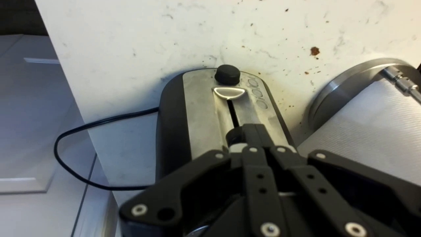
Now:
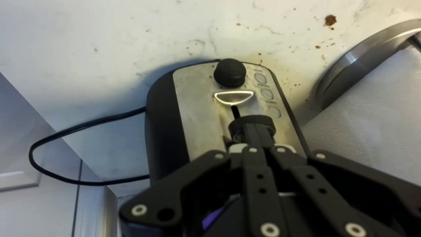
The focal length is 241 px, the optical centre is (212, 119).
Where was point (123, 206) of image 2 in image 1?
on the gripper
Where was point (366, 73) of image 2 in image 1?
[349, 100]
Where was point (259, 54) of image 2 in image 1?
[259, 73]
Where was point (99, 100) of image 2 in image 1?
[126, 99]
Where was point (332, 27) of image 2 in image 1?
[317, 57]
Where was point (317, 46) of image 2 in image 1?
[306, 72]
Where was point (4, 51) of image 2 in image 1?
[69, 48]
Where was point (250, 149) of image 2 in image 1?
on the gripper
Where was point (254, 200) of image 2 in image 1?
on the gripper
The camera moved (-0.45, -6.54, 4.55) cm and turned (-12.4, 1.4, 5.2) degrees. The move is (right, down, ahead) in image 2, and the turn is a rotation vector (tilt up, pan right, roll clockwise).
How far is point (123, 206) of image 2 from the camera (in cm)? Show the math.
Same point in image 1: it moves with the camera, so can't triangulate
Depth ≈ 8.8 cm
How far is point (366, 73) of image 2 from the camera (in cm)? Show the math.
Same point in image 1: (349, 100)
Lens distortion: small
Without the rotation = (349, 100) rotated by (12.4, -1.4, -5.2) degrees = (343, 34)
Shift in y = 34 − 73 = -39 px
Pixels from centre = 34 − 119 = -85 px
Depth = (focal length × move down − pixels from centre × move ahead) / shift = (241 × (-6.54) − (-85) × 4.55) / (-39) = (-1576.14 − (-386.75)) / (-39) = -1189.39 / (-39) = 30.5 cm
